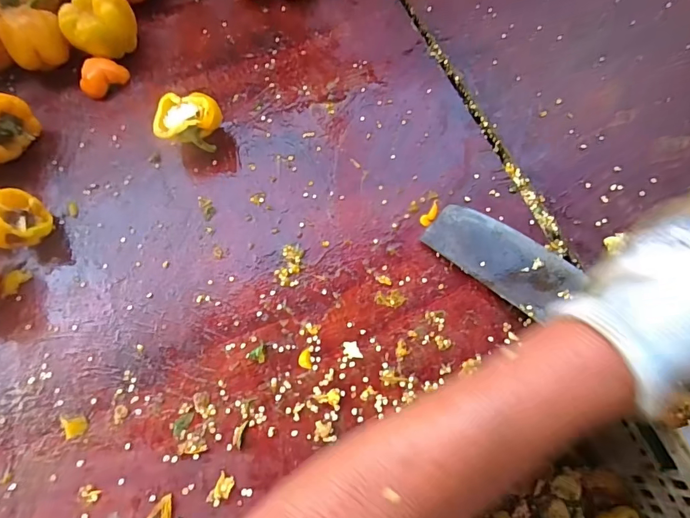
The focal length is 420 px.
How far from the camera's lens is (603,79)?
18.17 inches

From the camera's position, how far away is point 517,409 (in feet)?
0.593

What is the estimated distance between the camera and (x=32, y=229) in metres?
0.420

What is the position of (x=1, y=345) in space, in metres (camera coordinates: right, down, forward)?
(-0.311, 0.079, 0.401)

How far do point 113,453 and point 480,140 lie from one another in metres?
0.447

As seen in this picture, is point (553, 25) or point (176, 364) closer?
point (176, 364)

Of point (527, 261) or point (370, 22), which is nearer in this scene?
point (527, 261)

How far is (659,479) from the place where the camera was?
17.15 inches

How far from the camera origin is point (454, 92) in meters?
0.470

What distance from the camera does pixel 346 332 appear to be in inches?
14.58

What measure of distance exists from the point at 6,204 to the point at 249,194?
0.225m

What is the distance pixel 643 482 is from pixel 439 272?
0.368 m

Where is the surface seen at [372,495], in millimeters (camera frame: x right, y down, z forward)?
(12, 104, 183)

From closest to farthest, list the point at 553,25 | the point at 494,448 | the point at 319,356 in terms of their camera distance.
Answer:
the point at 494,448
the point at 319,356
the point at 553,25

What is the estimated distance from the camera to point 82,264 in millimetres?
426

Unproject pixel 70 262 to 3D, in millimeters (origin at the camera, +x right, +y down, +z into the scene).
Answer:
(-270, 4, 431)

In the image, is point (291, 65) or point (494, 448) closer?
point (494, 448)

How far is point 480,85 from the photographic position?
1.542 feet

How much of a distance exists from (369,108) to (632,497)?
57.3cm

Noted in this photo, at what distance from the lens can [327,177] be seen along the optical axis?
1.432 feet

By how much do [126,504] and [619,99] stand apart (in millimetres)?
614

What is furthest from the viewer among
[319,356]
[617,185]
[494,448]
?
[617,185]

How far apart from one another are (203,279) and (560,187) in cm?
36.3
